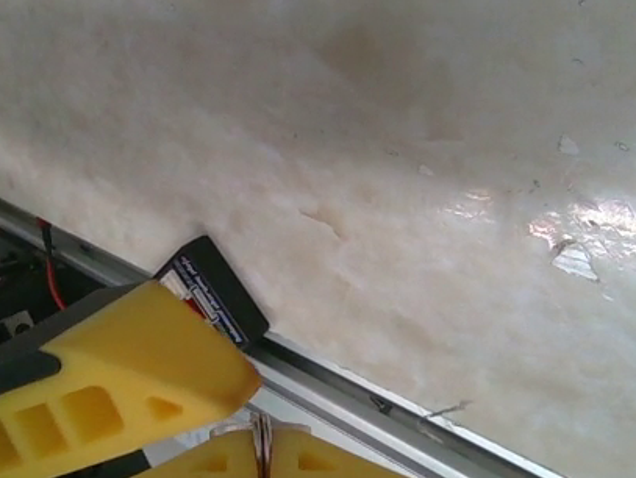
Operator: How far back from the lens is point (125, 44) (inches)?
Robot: 13.1 inches
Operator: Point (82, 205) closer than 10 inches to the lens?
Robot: No
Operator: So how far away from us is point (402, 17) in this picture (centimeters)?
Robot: 23.2 centimeters
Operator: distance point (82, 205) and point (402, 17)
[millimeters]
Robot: 290 millimeters
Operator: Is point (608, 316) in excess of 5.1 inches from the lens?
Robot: Yes
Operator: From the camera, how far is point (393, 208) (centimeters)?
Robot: 26.9 centimeters
